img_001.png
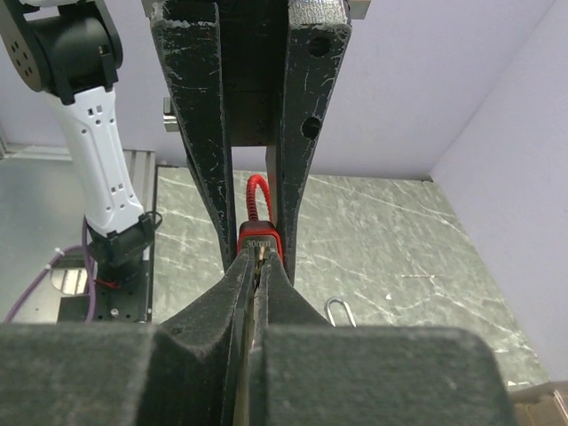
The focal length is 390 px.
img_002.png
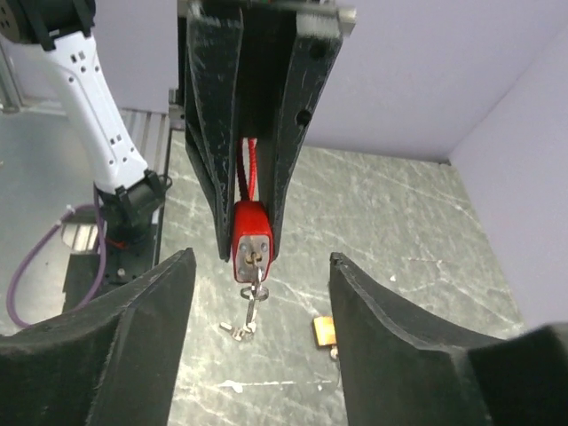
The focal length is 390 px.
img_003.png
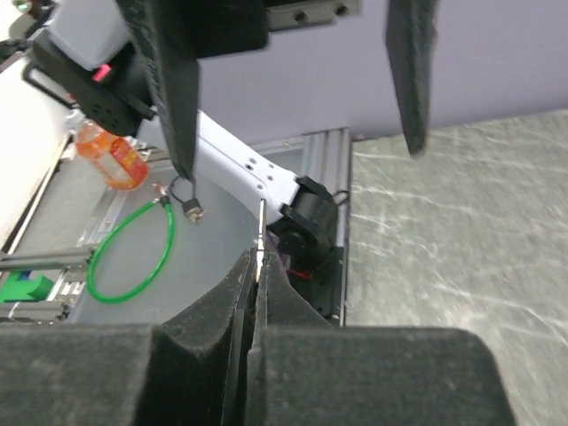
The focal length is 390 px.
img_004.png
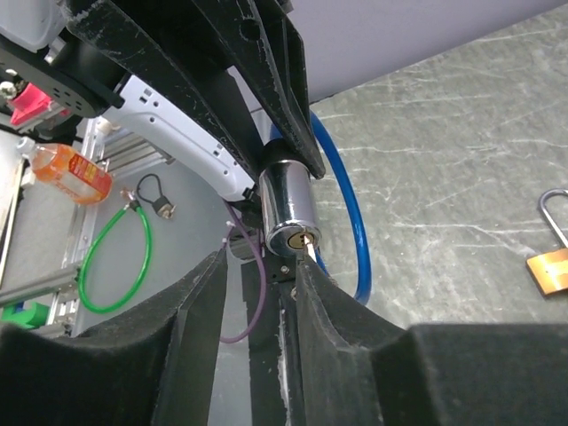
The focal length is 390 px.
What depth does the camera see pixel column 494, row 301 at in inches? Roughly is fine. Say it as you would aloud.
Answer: Nineteen inches
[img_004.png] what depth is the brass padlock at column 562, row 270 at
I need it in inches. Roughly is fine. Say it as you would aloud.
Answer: Eighteen inches
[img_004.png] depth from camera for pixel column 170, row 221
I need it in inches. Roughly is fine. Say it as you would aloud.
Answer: Thirty inches
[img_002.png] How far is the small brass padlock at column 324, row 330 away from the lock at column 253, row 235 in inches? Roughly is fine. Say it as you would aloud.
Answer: Nineteen inches
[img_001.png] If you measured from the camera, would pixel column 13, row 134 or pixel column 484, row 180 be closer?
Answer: Pixel column 13, row 134
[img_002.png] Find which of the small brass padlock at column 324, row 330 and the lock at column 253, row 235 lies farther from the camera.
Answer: The small brass padlock
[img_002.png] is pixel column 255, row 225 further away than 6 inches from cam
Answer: Yes
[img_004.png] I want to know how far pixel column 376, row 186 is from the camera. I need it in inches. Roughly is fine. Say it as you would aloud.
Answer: Twenty-four inches
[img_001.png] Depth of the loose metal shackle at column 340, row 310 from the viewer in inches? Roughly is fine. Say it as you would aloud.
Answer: Twenty-seven inches
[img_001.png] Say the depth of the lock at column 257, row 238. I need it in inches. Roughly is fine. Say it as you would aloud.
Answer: Six inches
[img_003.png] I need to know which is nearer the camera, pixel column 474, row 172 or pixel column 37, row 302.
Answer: Pixel column 474, row 172
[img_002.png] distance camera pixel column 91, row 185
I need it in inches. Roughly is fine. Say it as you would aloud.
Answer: Twenty-seven inches
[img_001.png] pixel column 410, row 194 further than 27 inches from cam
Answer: Yes
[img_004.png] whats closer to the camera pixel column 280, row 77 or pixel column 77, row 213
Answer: Pixel column 280, row 77
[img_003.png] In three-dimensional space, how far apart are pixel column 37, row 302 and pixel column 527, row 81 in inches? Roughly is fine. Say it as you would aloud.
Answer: Thirty-eight inches
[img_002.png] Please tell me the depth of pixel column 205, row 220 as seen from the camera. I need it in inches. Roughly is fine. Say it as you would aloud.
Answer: Twenty-eight inches
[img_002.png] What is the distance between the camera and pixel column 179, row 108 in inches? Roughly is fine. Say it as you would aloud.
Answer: Nine inches
